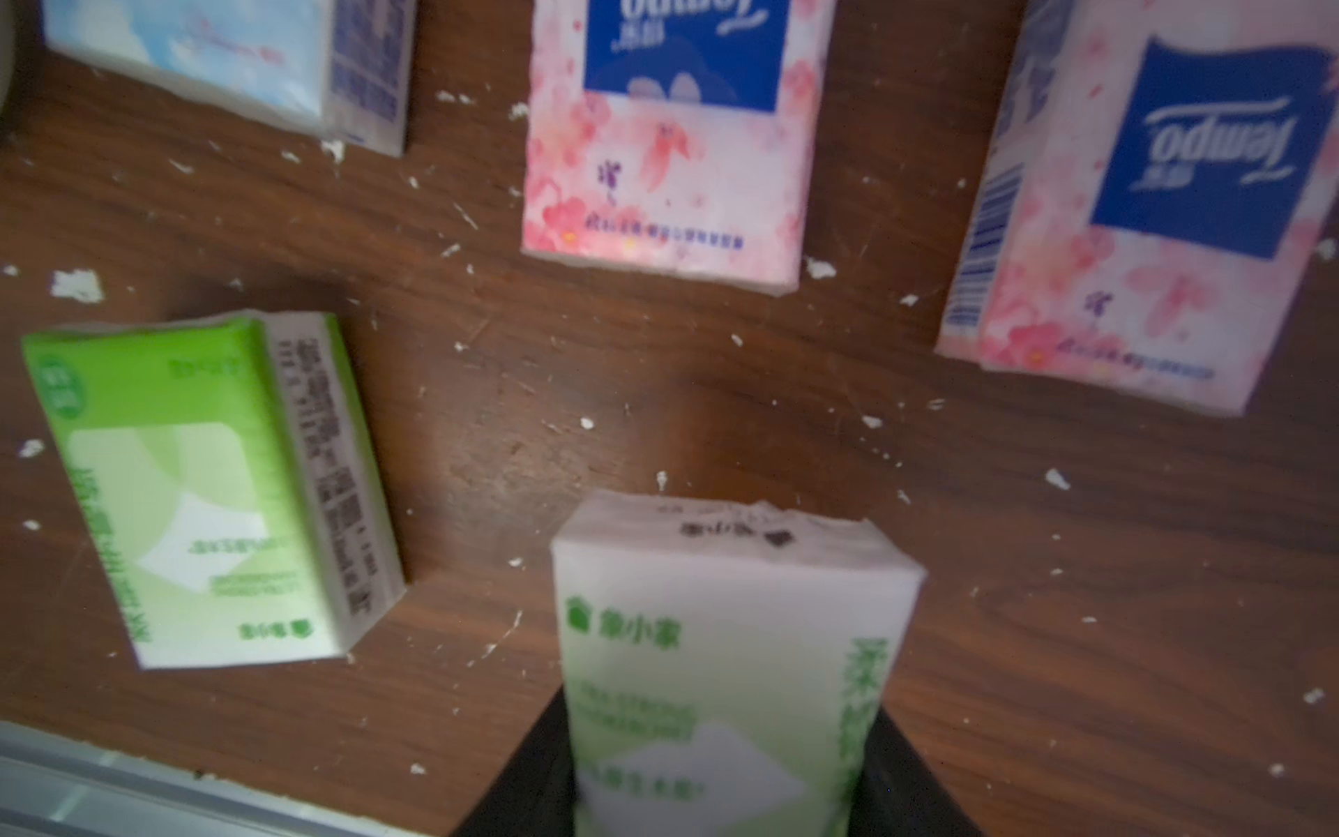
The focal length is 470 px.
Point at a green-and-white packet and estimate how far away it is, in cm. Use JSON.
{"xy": [724, 652], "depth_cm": 6.8}
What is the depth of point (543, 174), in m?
0.09
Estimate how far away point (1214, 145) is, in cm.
8.3
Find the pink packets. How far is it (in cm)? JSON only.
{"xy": [667, 139], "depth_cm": 8.7}
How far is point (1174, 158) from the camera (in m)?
0.08
